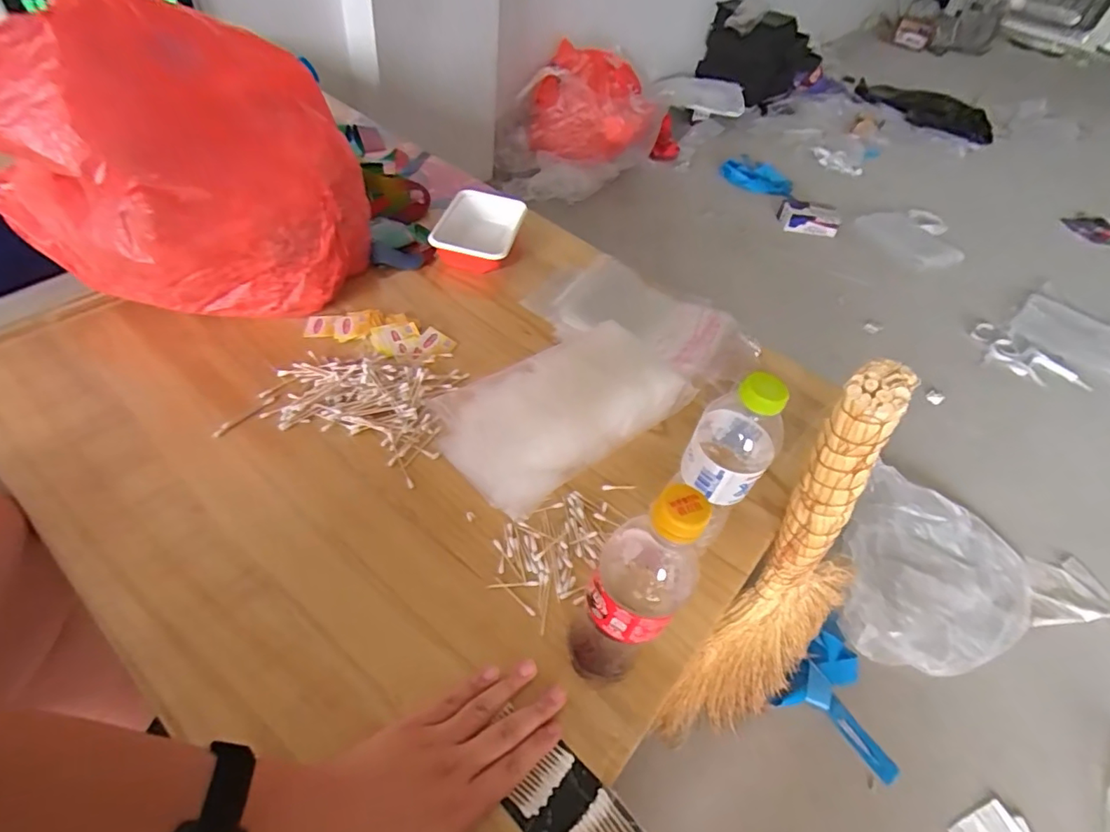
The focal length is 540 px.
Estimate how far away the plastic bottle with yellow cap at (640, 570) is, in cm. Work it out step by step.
Edges: (682, 483), (602, 680)
Actual span ~ 15.0 cm
Span in pixels = sqrt((682 - 602)**2 + (680 - 483)**2) = 213 px
Distance = focal length * actual span / span in pixels = 540 * 15.0 / 213 = 38.0 cm
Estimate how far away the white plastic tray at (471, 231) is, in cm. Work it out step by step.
Edges: (492, 193), (460, 270)
Actual span ~ 13.3 cm
Span in pixels = sqrt((492 - 460)**2 + (270 - 193)**2) = 83 px
Distance = focal length * actual span / span in pixels = 540 * 13.3 / 83 = 86.5 cm
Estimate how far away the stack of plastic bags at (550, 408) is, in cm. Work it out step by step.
Edges: (462, 475), (646, 345)
Actual span ~ 25.6 cm
Span in pixels = sqrt((646 - 462)**2 + (475 - 345)**2) = 225 px
Distance = focal length * actual span / span in pixels = 540 * 25.6 / 225 = 61.4 cm
